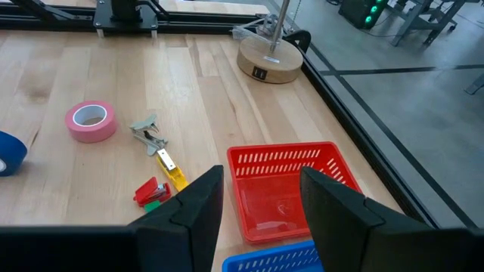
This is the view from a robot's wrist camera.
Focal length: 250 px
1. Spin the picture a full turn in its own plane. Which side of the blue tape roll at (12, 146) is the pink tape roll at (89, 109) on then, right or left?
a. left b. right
b
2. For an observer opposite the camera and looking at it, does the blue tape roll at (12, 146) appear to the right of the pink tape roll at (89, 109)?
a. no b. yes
b
